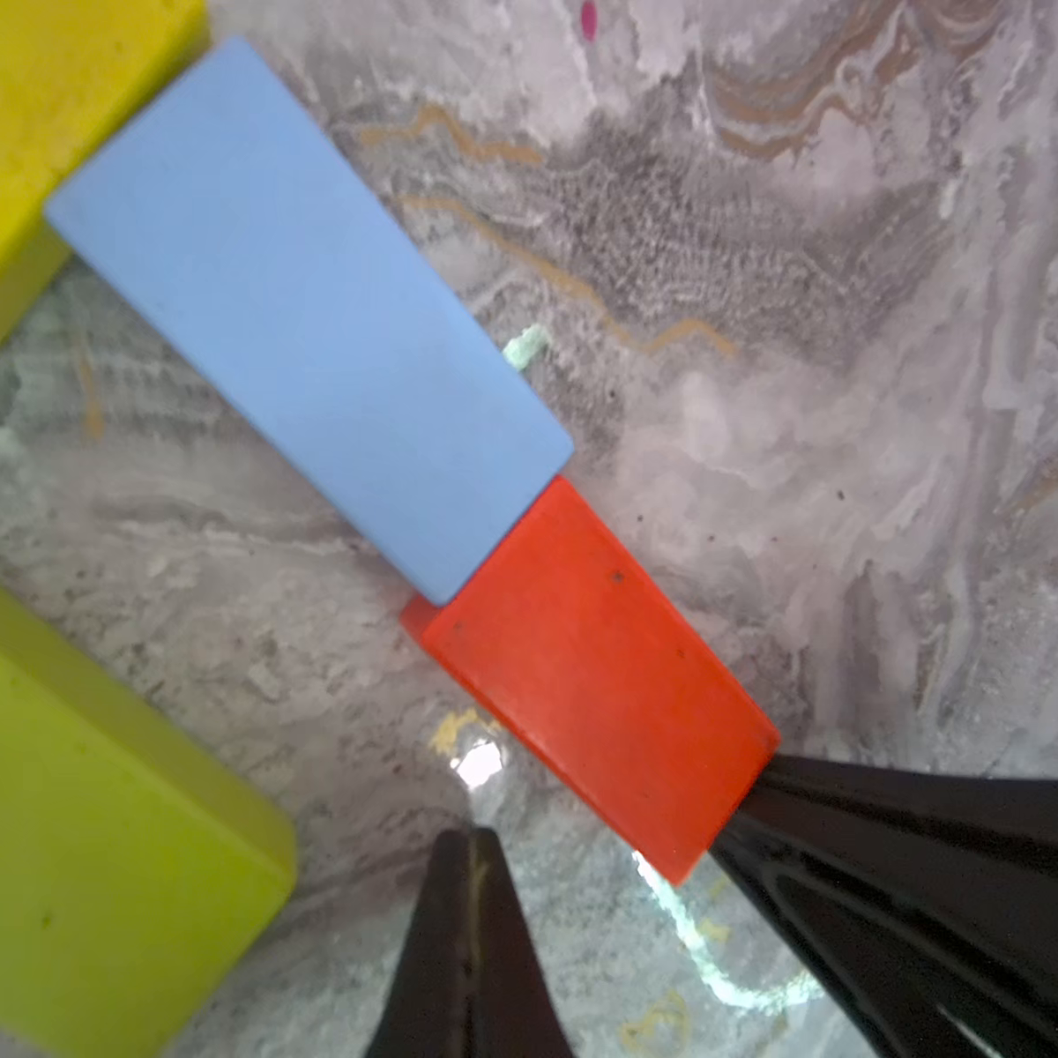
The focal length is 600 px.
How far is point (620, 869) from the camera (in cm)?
10.9
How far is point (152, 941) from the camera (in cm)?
7.0
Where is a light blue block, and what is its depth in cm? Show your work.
Pixel: (219, 211)
Edge pixels: (237, 408), (413, 246)
Span in pixels = √((413 - 237)² + (408 - 246)²) = 239 px
Physical span ≈ 2.8 cm
Depth = focal length × physical span / span in pixels = 600 × 2.8 / 239 = 7.0 cm
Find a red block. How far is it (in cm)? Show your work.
Pixel: (559, 637)
Edge pixels: (534, 752), (684, 620)
Span in pixels = √((684 - 534)² + (752 - 620)²) = 200 px
Physical span ≈ 2.9 cm
Depth = focal length × physical span / span in pixels = 600 × 2.9 / 200 = 8.7 cm
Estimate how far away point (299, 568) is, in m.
0.086
